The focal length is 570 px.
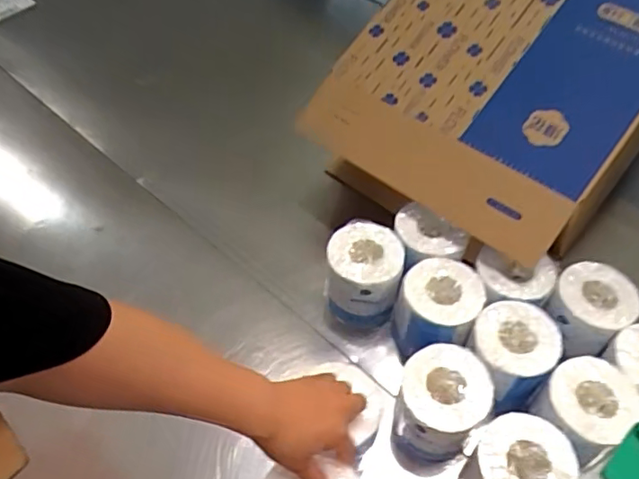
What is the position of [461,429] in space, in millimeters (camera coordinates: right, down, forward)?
(151, 201, 595)

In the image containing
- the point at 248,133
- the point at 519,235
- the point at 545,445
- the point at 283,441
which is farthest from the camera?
the point at 248,133

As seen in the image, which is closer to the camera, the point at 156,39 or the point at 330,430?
the point at 330,430

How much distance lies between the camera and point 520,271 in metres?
0.712

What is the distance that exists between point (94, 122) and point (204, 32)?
370 millimetres

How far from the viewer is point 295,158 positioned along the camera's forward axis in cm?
118.8

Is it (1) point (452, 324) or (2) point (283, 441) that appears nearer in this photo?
(2) point (283, 441)

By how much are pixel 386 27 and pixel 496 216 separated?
1.179 feet

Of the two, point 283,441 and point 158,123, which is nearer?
point 283,441

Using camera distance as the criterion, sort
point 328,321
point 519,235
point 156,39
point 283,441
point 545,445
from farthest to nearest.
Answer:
point 156,39 > point 328,321 > point 519,235 > point 545,445 > point 283,441

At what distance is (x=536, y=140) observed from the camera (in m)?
0.739

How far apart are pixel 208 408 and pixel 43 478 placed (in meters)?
0.341

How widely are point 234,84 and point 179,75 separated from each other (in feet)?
0.560

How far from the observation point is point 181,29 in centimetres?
149.9

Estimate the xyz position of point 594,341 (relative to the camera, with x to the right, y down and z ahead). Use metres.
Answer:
(0.339, 0.126, 0.687)

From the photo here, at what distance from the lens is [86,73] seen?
1.438 metres

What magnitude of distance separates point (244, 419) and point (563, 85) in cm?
64.1

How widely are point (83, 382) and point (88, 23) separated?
52.83 inches

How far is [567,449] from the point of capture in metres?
0.572

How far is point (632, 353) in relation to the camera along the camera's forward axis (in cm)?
64.6

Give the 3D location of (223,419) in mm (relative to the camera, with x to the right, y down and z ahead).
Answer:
(-79, 148, 468)

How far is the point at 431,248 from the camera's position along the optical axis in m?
0.742

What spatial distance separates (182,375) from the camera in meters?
0.445
